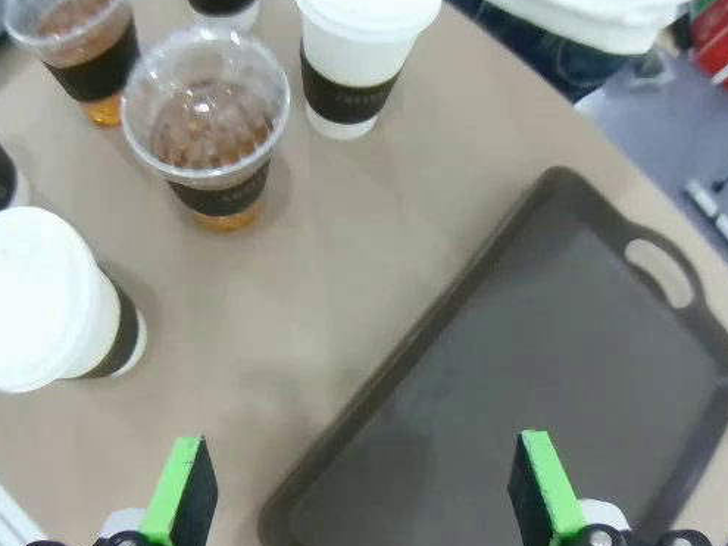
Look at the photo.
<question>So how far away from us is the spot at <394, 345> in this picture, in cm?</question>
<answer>40.0 cm</answer>
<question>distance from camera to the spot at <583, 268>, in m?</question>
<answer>0.436 m</answer>
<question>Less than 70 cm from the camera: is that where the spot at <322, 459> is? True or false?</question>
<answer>true</answer>
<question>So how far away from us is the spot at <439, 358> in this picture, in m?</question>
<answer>0.400 m</answer>
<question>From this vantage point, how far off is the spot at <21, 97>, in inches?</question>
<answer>15.9 in</answer>
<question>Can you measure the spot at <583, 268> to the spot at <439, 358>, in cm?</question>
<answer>15.4 cm</answer>
